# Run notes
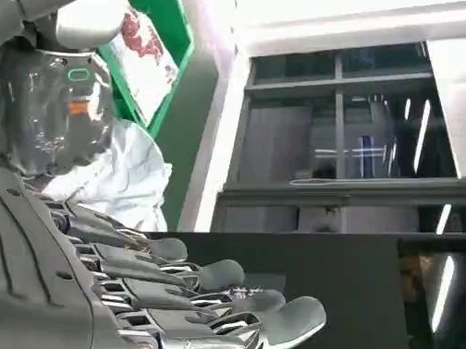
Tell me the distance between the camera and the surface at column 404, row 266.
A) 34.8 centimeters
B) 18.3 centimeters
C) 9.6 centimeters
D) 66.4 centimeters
A)
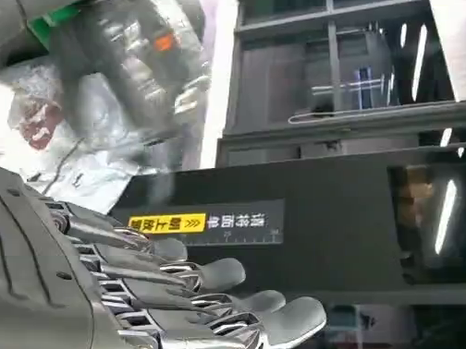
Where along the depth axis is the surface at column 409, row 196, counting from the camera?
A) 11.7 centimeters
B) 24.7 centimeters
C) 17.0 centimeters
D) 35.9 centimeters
D)
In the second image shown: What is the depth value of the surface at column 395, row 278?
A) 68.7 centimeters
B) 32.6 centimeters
B)
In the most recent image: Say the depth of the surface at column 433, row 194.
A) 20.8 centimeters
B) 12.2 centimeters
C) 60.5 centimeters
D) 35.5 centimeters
D)
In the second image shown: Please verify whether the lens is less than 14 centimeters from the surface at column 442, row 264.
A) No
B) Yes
A)
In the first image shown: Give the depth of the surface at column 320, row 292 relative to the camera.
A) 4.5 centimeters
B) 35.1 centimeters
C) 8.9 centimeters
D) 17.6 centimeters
B)
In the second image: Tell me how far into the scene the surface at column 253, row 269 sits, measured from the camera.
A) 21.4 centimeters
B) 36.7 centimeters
B)
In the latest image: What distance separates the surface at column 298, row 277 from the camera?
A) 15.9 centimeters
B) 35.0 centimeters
B)
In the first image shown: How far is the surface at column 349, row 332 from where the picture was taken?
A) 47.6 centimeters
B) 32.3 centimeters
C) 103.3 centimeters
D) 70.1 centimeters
B)
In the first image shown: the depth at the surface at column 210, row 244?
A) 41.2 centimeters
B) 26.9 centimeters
A)
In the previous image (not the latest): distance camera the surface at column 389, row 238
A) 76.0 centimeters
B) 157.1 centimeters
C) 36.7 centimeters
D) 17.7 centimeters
C)
